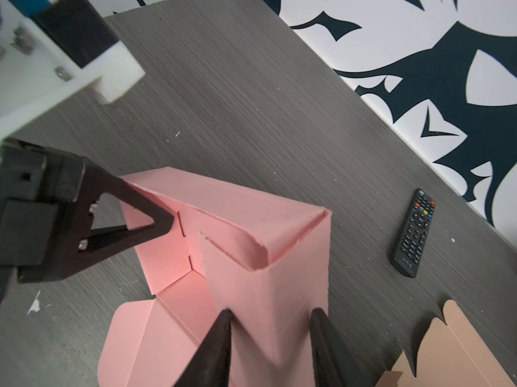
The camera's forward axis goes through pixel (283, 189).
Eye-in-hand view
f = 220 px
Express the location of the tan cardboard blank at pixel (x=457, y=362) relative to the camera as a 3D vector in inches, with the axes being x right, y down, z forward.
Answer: (11.2, 9.4, 13.0)
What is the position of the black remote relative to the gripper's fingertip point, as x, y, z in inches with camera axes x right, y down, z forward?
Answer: (8.5, 1.8, 9.9)
